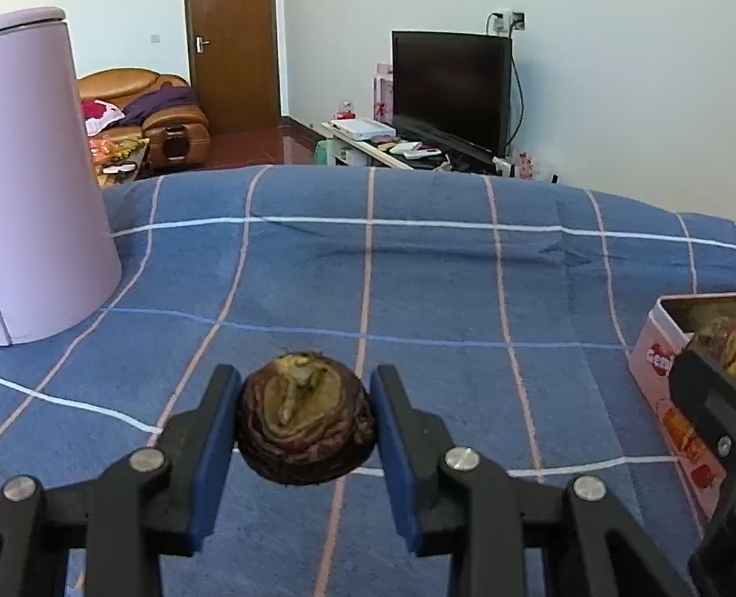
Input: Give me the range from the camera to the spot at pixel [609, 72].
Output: About 42.4 in.
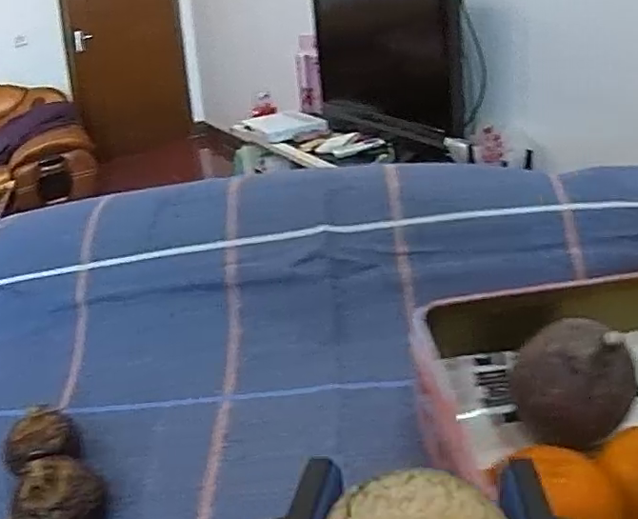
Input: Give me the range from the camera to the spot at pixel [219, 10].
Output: About 134.2 in.
